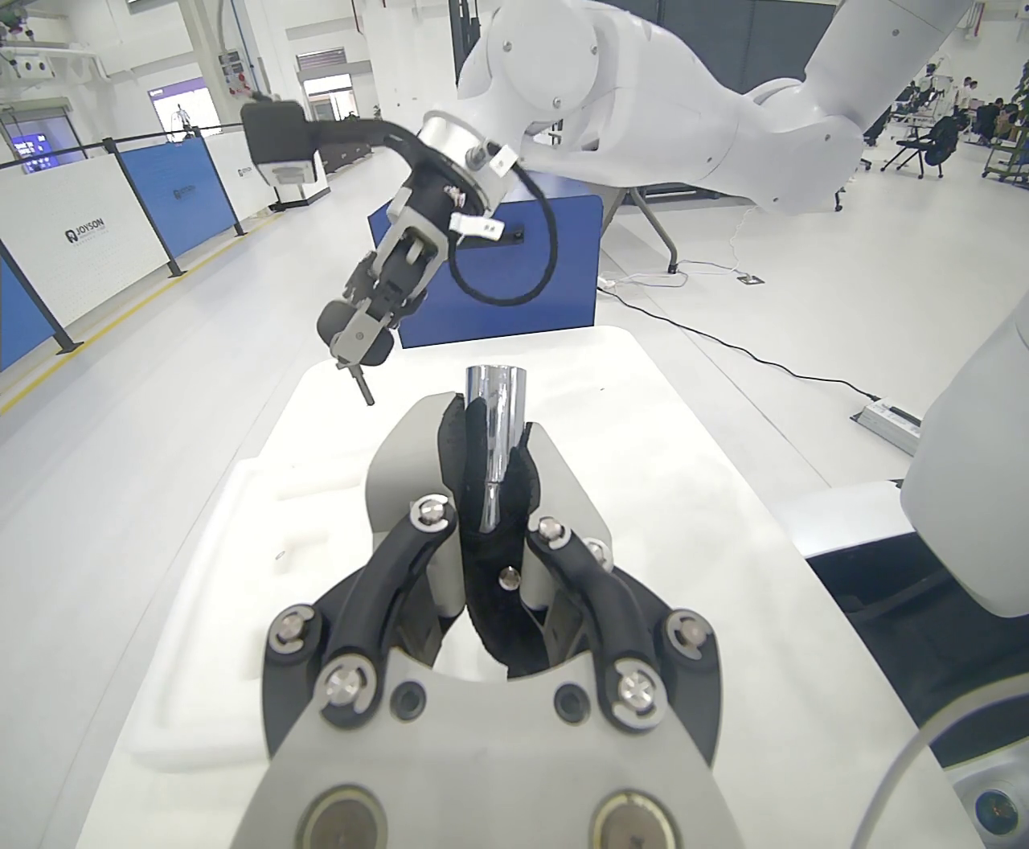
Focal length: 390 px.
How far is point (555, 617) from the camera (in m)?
0.086
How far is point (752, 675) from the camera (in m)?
0.272
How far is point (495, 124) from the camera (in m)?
0.246
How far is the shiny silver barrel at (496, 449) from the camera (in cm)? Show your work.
Real span ≈ 5.0 cm
Edge pixels: (496, 366), (496, 527)
Apparent span = 527 - 366 = 161 px
Distance from the camera = focal length * real span / apparent span = 390 * 5.0 / 161 = 12.1 cm
